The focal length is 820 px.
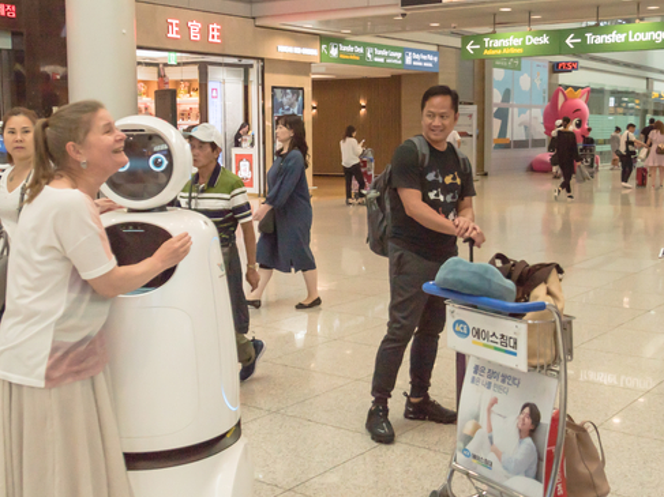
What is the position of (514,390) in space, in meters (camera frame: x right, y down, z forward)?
(0.60, 0.46, 2.69)

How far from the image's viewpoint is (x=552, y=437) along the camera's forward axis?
2590mm

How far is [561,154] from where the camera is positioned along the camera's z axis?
1617 centimetres

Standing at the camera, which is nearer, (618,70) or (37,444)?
(37,444)

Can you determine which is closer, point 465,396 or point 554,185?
point 465,396

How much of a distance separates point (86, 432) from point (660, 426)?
9.34 ft

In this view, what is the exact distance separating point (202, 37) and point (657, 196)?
9688 millimetres

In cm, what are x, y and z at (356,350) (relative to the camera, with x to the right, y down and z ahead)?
(17, 67, 547)

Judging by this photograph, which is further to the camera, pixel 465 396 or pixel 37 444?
pixel 465 396

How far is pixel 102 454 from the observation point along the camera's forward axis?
2.41 meters

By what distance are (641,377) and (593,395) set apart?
0.50 m

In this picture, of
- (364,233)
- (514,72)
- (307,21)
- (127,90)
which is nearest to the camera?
(127,90)

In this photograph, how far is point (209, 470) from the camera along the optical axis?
2682 millimetres

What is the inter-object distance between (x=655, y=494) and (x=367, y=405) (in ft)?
5.22

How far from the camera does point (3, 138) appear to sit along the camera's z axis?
422cm

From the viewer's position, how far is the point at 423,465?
3.60 meters

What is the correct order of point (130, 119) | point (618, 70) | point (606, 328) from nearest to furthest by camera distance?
1. point (130, 119)
2. point (606, 328)
3. point (618, 70)

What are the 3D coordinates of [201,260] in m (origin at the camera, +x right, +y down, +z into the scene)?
(-0.41, 0.04, 2.62)

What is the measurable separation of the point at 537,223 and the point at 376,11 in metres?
4.24

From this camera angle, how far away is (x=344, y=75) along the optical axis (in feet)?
74.0

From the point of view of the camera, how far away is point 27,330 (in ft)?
7.48

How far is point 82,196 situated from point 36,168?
0.63 ft

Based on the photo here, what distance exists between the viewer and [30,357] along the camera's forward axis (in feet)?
7.46
